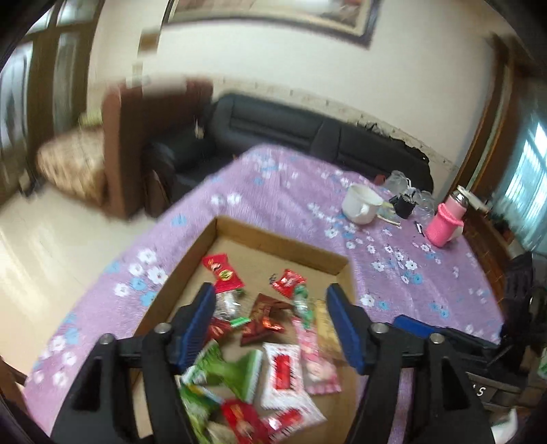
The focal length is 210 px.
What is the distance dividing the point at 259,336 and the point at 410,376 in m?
0.22

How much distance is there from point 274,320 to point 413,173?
1.63 meters

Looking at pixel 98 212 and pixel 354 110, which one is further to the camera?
pixel 354 110

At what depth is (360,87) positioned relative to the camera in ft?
4.04

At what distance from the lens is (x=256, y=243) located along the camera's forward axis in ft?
0.99

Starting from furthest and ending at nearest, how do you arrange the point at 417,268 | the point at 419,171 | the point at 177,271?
the point at 419,171
the point at 417,268
the point at 177,271

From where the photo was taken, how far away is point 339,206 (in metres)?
0.47

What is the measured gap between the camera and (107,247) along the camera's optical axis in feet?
3.31

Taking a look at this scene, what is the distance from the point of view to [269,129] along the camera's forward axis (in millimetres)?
1358

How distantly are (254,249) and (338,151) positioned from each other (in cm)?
127.7

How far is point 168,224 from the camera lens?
290mm

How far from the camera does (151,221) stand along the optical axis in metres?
1.29

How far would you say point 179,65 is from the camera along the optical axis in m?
1.34

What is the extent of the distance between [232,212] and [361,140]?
52.26 inches

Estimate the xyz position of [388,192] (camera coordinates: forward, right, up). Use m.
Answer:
(0.631, 0.397, 0.134)

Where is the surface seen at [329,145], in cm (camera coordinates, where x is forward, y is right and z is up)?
(131.9, 39.8, 58.8)

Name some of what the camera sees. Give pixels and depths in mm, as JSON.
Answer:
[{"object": "white mug", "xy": [361, 205], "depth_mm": 393}, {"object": "shallow cardboard box", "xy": [274, 241], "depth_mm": 295}, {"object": "brown armchair", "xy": [113, 154], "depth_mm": 882}, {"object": "black sofa", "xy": [308, 137], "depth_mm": 1339}, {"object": "red candy", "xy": [222, 272], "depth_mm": 230}, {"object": "pink bottle", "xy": [446, 225], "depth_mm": 428}]

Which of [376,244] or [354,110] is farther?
[354,110]
